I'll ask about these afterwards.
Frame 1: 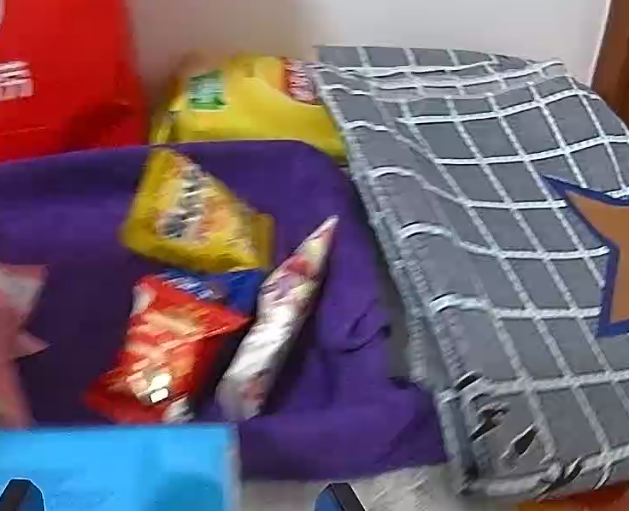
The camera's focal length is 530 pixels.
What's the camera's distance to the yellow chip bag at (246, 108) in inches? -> 14.3
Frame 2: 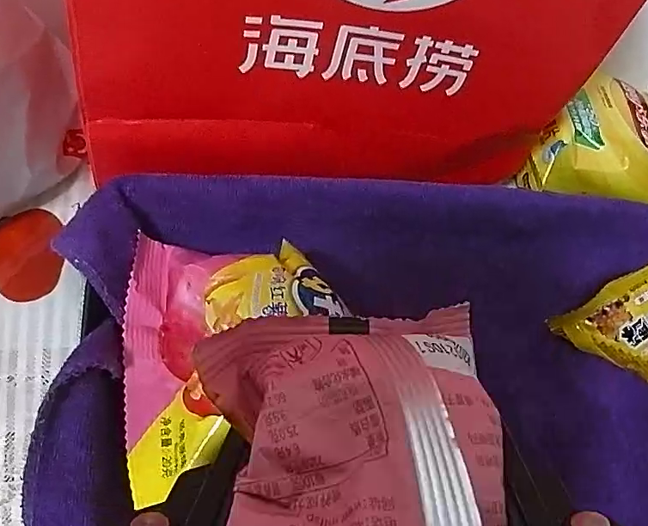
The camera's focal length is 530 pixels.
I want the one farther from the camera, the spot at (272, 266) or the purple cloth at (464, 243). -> purple cloth at (464, 243)
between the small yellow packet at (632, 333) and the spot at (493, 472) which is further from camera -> small yellow packet at (632, 333)
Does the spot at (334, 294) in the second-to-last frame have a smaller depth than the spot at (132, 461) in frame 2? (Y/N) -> N.
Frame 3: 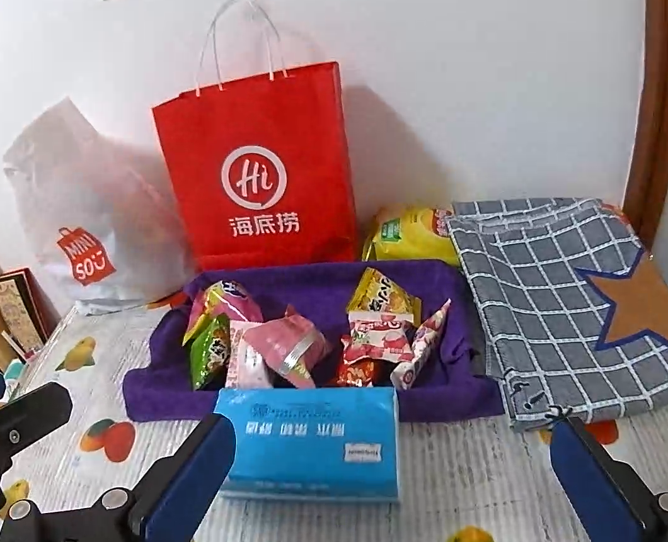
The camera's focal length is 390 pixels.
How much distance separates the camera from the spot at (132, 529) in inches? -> 2.3
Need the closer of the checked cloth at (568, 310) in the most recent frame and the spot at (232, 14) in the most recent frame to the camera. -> checked cloth at (568, 310) in the most recent frame
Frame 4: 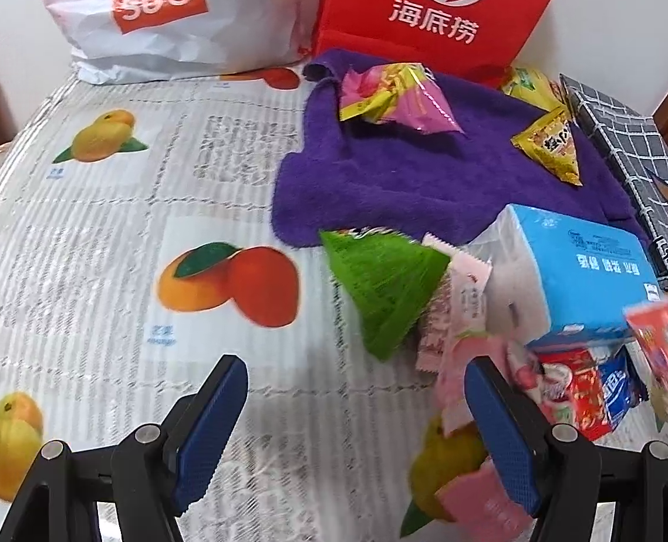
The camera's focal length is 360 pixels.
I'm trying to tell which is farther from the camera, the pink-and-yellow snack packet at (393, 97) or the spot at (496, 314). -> pink-and-yellow snack packet at (393, 97)
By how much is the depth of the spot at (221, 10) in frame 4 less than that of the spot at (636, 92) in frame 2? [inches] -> 3.6
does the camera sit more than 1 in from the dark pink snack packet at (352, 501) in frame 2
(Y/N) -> Y.
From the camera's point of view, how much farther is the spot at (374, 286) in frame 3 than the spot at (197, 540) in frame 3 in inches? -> 6.2
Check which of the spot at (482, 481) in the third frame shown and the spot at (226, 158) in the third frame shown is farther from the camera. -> spot at (226, 158) in the third frame shown
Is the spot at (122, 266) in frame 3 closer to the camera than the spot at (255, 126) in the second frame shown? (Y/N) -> N.
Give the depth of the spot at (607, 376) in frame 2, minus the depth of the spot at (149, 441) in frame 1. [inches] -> 3.3
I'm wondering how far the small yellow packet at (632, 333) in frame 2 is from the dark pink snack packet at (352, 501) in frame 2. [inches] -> 7.9
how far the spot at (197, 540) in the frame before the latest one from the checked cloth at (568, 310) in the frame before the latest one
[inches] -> 17.4
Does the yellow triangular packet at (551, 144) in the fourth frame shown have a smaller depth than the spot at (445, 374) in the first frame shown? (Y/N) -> N.
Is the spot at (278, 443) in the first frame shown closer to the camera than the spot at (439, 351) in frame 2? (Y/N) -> N.
